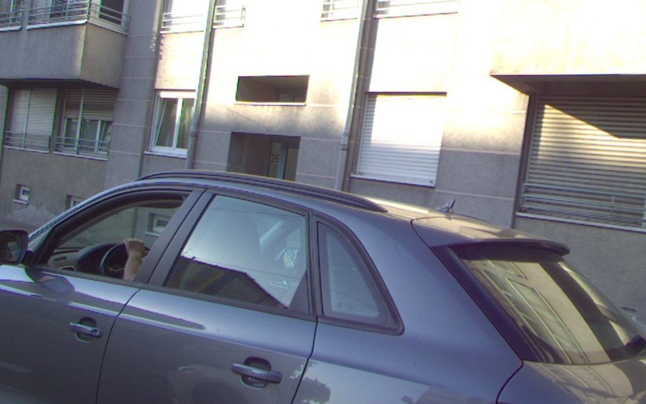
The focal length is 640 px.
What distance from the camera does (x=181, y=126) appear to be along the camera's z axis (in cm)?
1381

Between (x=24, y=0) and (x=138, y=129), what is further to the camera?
(x=24, y=0)

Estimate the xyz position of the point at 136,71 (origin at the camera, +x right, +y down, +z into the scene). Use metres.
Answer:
(-3.92, -2.68, 14.66)

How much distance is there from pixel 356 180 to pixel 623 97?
4.28m

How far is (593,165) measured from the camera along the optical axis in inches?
296

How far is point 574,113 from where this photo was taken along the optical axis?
774 centimetres

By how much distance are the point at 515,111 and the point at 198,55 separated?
23.8ft

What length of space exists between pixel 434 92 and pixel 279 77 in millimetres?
3314

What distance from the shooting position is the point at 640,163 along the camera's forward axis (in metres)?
7.11

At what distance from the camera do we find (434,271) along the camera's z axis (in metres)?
1.90

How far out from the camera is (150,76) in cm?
1425

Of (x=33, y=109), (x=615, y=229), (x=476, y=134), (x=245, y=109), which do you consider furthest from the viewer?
(x=33, y=109)

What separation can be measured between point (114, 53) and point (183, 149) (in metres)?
2.57

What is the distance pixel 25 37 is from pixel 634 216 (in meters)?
14.4

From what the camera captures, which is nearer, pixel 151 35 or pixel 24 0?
pixel 151 35

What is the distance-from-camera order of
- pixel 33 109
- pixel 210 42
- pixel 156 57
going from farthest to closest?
1. pixel 33 109
2. pixel 156 57
3. pixel 210 42

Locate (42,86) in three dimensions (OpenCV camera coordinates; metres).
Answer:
(-6.99, -2.80, 17.69)

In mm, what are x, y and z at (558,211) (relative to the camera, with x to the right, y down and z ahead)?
(2974, 116, 7677)

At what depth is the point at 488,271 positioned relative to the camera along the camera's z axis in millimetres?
1788

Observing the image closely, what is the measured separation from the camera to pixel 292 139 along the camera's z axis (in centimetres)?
1135

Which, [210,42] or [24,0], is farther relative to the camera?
[24,0]

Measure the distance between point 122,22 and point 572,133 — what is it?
1083 centimetres

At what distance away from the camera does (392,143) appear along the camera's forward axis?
9748mm
